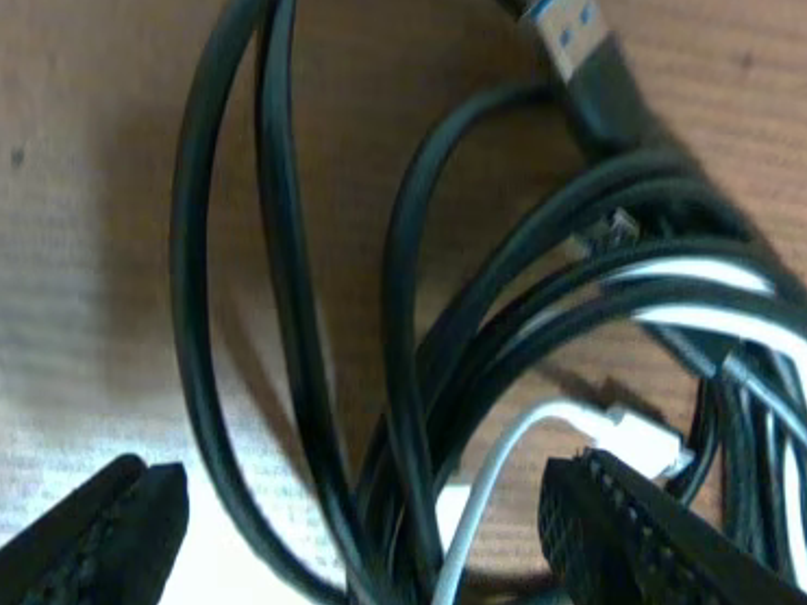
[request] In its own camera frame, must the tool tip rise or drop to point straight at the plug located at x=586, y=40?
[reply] up
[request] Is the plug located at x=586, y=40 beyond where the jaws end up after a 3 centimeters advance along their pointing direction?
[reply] yes
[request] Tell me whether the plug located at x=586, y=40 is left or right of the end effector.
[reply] right
